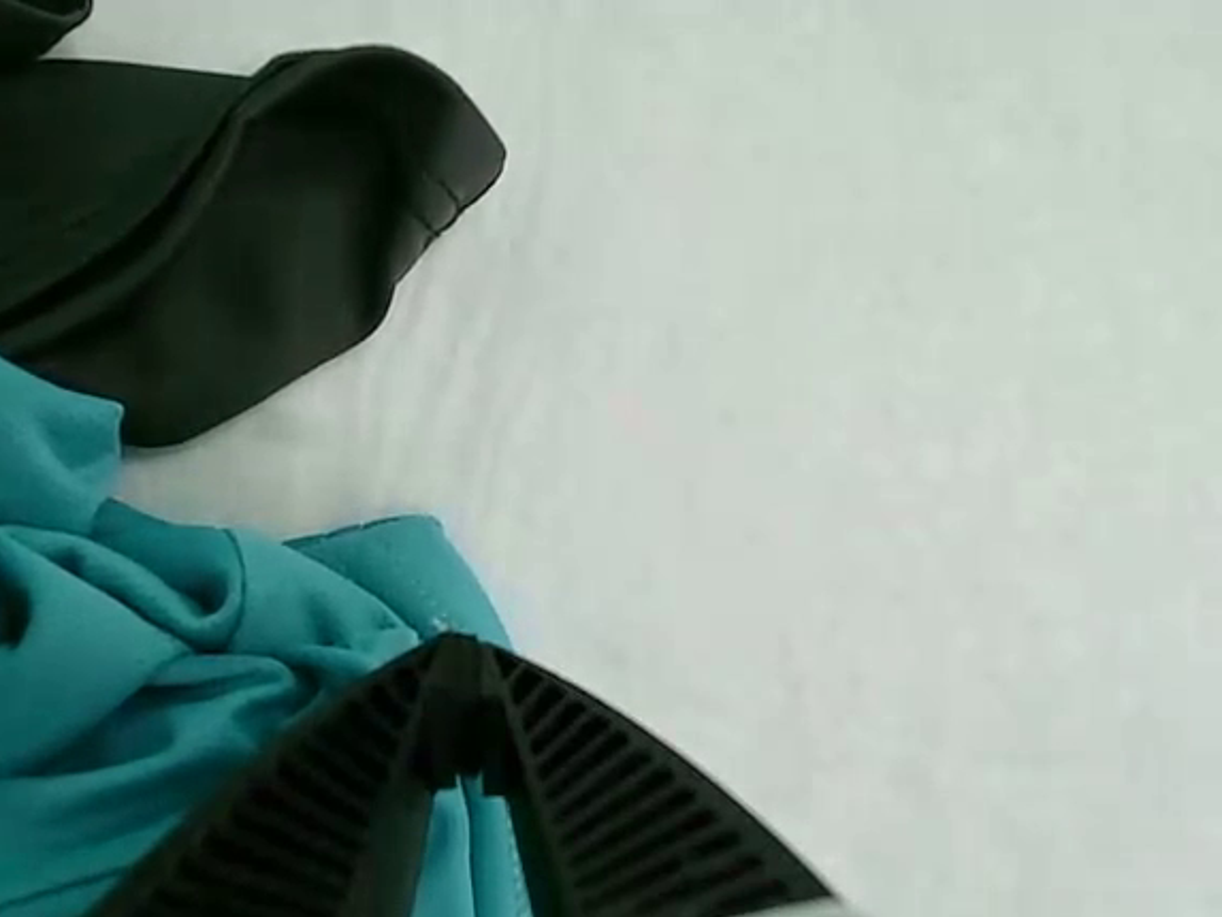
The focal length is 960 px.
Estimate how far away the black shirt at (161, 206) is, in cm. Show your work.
Real span ≈ 6.5 cm
Opposite edges: (125, 439), (183, 70)
Span in pixels = sqrt((183 - 125)^2 + (439 - 70)^2) = 374 px
Distance from the camera = focal length * real span / span in pixels = 960 * 6.5 / 374 = 16.7 cm
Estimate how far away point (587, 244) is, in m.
0.18
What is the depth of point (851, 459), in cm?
17.1
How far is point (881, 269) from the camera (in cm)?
17.7
